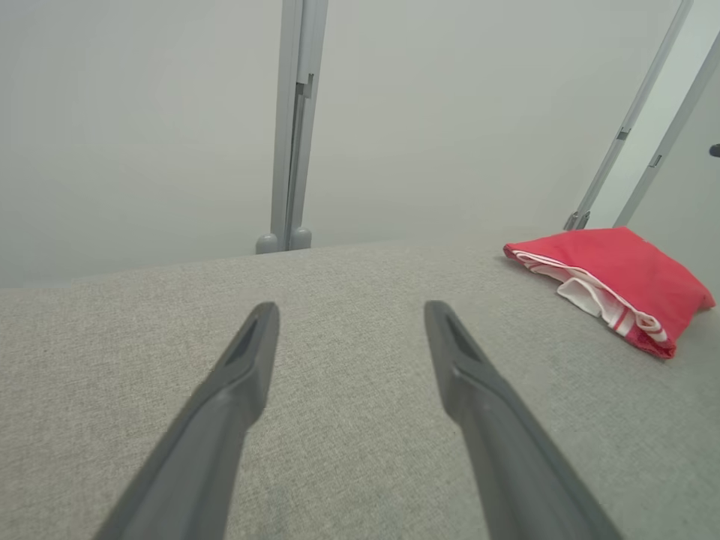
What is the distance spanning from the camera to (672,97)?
933 millimetres

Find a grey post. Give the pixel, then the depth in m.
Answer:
[291,127], 0.600 m

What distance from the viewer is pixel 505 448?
6.6cm

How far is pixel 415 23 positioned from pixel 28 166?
1.981 feet

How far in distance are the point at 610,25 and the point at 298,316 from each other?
3.344 ft

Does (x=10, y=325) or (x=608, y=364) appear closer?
(x=10, y=325)

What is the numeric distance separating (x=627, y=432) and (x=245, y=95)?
1.893 feet

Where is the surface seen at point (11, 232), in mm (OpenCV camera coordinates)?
(-451, -49, 465)

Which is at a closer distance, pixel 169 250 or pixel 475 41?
pixel 169 250

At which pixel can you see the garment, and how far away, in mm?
[619,285], 370 mm

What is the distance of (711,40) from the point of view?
844 millimetres

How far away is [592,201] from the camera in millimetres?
1124

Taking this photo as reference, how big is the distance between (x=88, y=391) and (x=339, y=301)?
0.567 feet

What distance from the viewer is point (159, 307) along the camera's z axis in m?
0.271

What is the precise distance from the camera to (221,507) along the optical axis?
68mm

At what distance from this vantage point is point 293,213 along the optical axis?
0.696m

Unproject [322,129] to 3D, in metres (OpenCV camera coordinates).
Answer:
(-0.064, -0.243, 0.639)

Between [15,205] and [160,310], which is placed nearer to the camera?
[160,310]

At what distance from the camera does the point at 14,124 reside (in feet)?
1.353
